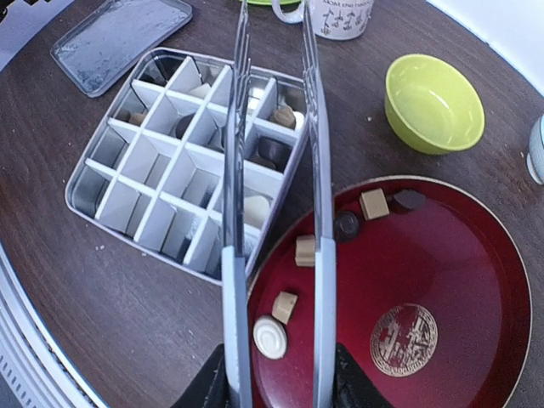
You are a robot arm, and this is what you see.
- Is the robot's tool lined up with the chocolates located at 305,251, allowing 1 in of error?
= no
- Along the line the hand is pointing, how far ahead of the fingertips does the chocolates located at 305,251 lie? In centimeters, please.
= 13.0
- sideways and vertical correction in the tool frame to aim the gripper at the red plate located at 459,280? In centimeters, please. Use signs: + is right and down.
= 18.0, 8.1
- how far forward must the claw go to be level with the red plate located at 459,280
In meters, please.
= 0.126
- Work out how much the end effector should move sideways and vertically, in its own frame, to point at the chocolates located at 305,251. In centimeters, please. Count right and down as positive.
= 2.1, 4.0
